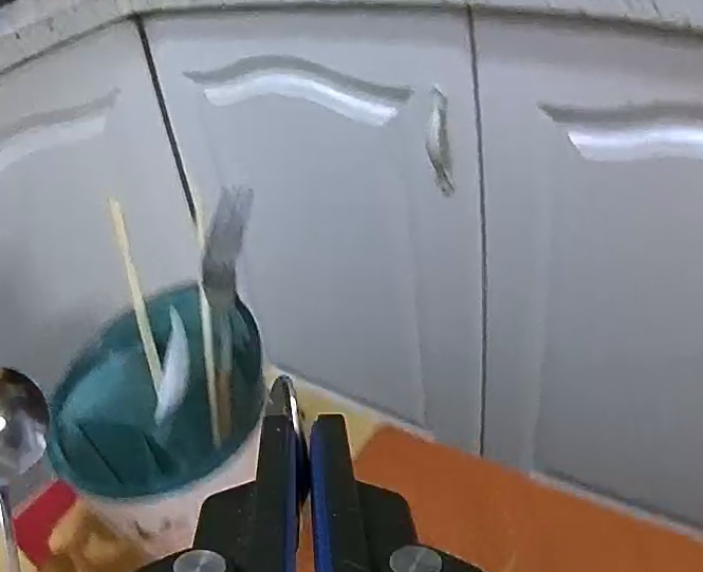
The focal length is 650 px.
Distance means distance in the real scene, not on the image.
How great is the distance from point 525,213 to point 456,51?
16.8 centimetres

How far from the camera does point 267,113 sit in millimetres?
730

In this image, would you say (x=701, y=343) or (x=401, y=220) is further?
(x=401, y=220)

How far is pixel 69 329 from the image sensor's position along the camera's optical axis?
2.622ft

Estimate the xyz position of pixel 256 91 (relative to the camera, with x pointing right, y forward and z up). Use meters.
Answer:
(-0.107, 0.720, 0.223)

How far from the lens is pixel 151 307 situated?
354 mm

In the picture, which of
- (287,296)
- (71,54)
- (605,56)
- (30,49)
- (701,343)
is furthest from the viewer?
(287,296)

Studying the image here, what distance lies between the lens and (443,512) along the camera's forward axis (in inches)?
14.83

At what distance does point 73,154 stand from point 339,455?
73.8cm

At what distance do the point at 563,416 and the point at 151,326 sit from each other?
540 mm

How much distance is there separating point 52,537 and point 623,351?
0.548 meters

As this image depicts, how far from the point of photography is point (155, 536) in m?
0.293

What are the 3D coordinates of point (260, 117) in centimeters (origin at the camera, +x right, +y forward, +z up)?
(-10.5, 74.0, 19.7)

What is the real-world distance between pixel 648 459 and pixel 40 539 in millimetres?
633

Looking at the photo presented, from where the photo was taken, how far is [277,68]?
0.680 metres

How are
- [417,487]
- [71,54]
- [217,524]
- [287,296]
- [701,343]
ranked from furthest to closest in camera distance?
[287,296] > [71,54] > [701,343] > [417,487] > [217,524]

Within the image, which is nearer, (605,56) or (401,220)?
(605,56)

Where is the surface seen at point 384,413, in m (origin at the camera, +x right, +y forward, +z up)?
(0.050, 0.947, -0.188)

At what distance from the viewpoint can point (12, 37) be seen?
598 mm

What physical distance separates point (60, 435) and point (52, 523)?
0.427 feet

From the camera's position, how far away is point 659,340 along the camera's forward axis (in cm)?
59.3

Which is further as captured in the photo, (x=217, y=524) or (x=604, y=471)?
(x=604, y=471)

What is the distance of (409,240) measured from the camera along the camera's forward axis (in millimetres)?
717
